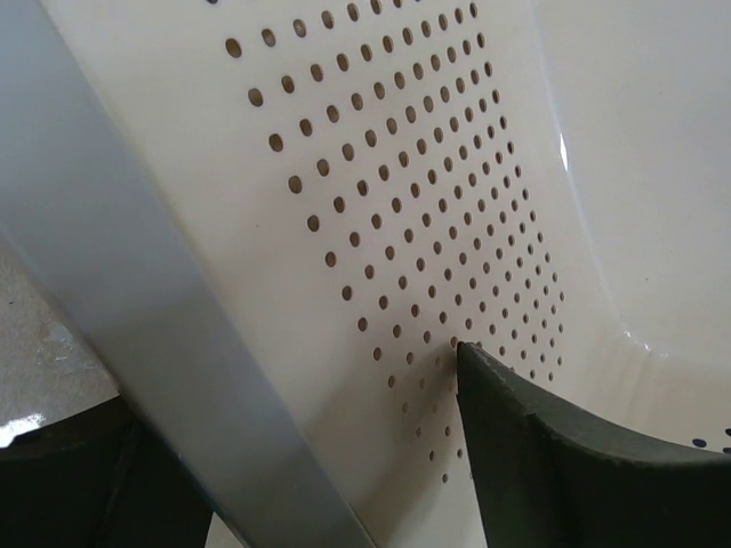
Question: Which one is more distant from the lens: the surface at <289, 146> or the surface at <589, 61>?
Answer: the surface at <589, 61>

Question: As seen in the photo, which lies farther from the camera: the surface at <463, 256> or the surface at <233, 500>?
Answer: the surface at <463, 256>

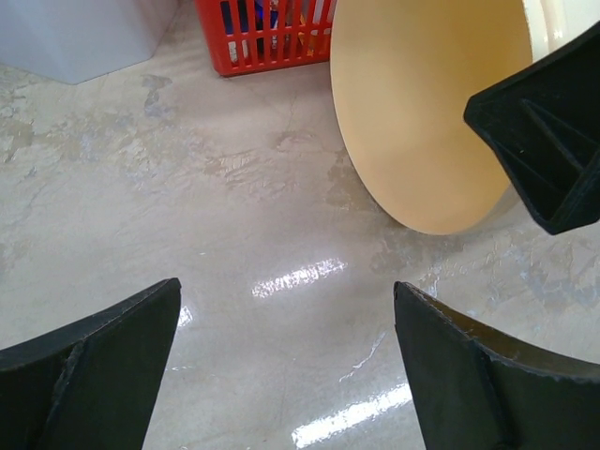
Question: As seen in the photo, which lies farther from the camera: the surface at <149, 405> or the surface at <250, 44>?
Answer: the surface at <250, 44>

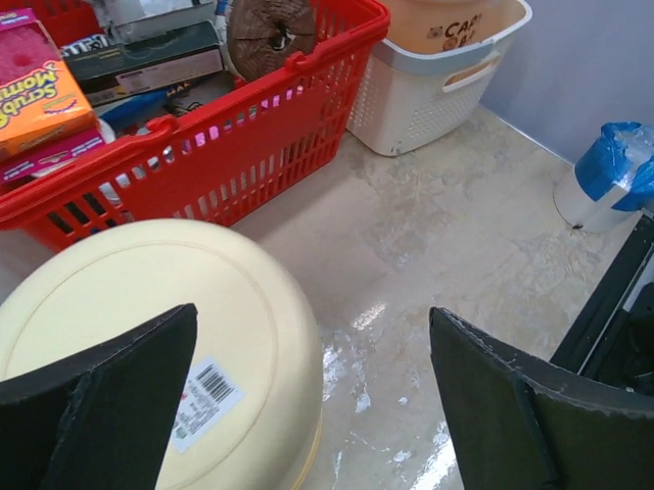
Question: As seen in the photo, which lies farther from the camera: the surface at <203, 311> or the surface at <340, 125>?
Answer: the surface at <340, 125>

